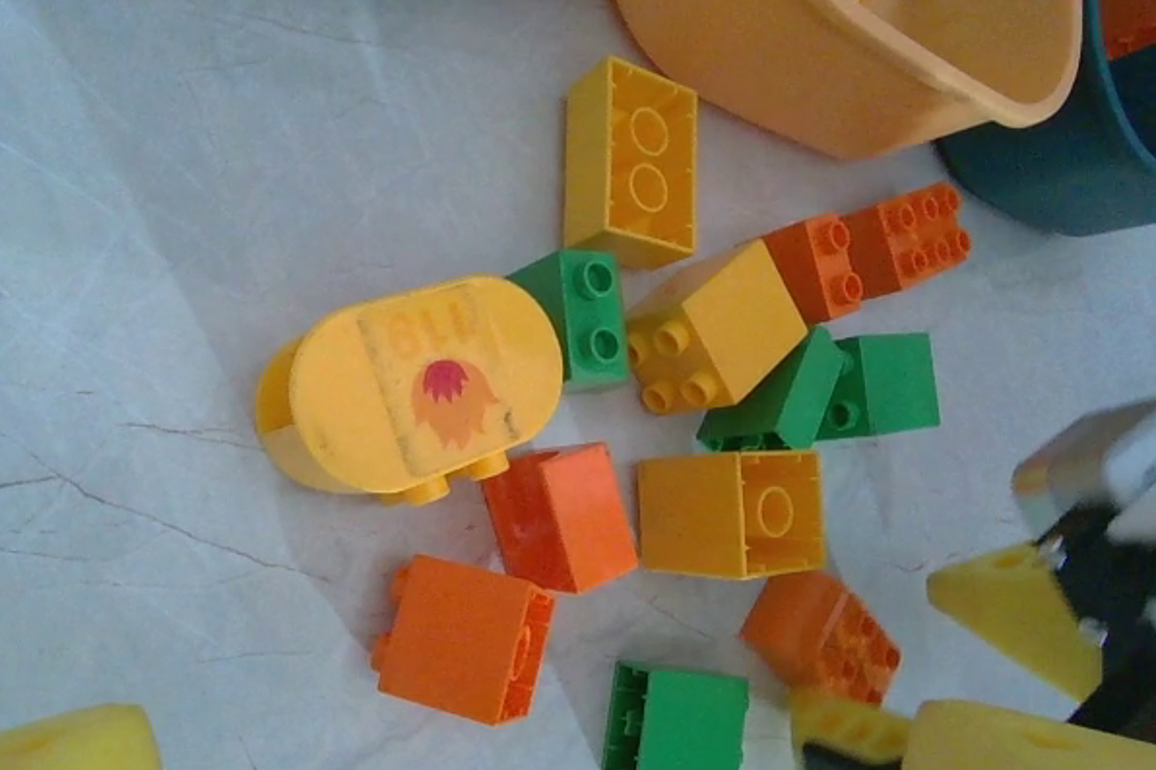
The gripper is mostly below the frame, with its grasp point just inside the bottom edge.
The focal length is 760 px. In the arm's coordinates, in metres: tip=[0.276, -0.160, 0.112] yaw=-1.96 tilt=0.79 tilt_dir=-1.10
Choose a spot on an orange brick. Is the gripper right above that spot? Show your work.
Orange brick: pixel (468, 639)
Where the gripper would land: (298, 654)
Offset right in the picture ≈ 0.030 m
Offset up in the picture ≈ 0.004 m
Picture right, in the arm's axes = (cos(yaw), sin(yaw)) = (cos(-1.96), sin(-1.96)) = (-0.379, -0.925)
Picture up, in the arm's axes = (-sin(yaw), cos(yaw)) = (0.925, -0.379)
Move = offset right × picture right + offset up × picture up = 0.030 × (-0.379, -0.925) + 0.004 × (0.925, -0.379) = (-0.008, -0.029) m
Target = tip + move = (0.276, -0.160) + (-0.008, -0.029) = (0.268, -0.189) m
Length of the move = √((-0.008)² + (-0.029)²) = 0.030 m
Lined up (within 0.02 m)? 0.030 ≥ 0.02, so no
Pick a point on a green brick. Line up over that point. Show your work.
Green brick: pixel (677, 724)
Where the gripper would land: (298, 654)
Offset right in the picture ≈ 0.099 m
Offset up in the picture ≈ -0.025 m
Picture right, in the arm's axes = (cos(yaw), sin(yaw)) = (cos(-1.96), sin(-1.96)) = (-0.379, -0.925)
Picture up, in the arm's axes = (-sin(yaw), cos(yaw)) = (0.925, -0.379)
Move = offset right × picture right + offset up × picture up = 0.099 × (-0.379, -0.925) + (-0.025) × (0.925, -0.379) = (-0.061, -0.082) m
Target = tip + move = (0.276, -0.160) + (-0.061, -0.082) = (0.215, -0.242) m
Length of the move = √((-0.061)² + (-0.082)²) = 0.102 m
Lined up before the move (within 0.02 m)? 0.102 ≥ 0.02, so no
